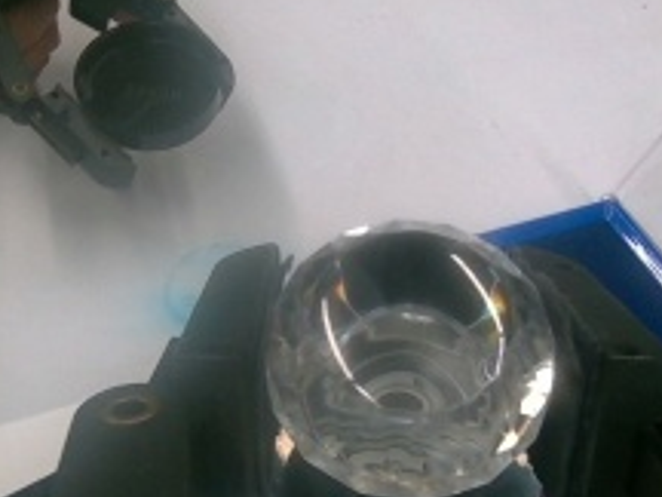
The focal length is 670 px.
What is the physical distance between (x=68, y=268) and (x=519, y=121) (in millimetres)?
231

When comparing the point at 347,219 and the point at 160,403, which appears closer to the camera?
the point at 160,403

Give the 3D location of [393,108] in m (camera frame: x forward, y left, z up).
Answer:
(0.352, -0.033, 0.072)

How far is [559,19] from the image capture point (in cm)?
41.2

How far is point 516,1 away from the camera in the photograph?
0.424 metres

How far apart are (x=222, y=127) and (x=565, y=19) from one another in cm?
22.6

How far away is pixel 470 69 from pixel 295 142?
11.6cm

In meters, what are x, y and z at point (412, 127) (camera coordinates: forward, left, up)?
(0.343, -0.041, 0.061)

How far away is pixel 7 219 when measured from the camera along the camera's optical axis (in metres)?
0.295

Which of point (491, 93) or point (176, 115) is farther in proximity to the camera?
point (491, 93)

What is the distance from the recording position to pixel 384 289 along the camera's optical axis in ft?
0.297

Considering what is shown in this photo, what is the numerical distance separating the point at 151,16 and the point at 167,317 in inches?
4.88

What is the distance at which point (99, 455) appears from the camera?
0.210 feet

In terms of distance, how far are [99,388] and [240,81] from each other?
18.8cm

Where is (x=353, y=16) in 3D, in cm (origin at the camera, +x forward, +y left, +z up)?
(40.6, -1.4, 13.8)

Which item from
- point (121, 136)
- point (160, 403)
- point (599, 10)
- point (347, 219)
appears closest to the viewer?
point (160, 403)

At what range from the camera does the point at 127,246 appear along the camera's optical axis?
0.938 feet

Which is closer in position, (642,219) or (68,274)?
(68,274)

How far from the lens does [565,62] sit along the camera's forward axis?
0.384m

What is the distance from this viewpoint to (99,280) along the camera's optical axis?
10.80 inches

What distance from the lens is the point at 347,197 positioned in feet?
1.012

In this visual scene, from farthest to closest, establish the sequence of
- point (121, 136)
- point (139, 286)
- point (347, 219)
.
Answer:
point (347, 219) > point (139, 286) > point (121, 136)

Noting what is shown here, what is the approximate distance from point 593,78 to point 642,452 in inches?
13.45
